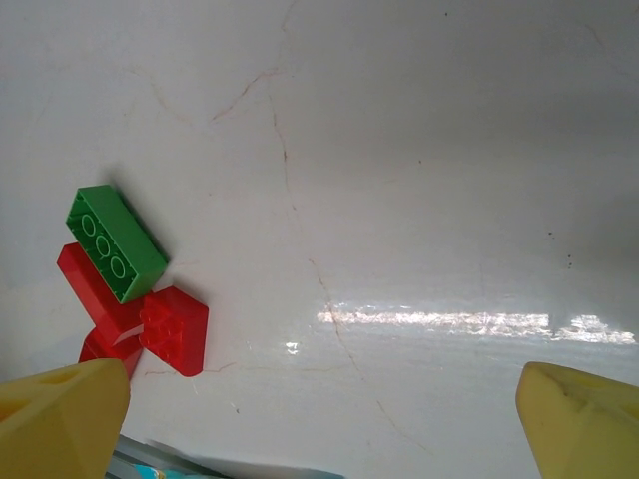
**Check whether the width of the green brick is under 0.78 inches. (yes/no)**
no

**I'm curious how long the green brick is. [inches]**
2.7 inches

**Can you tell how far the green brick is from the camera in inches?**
8.3 inches

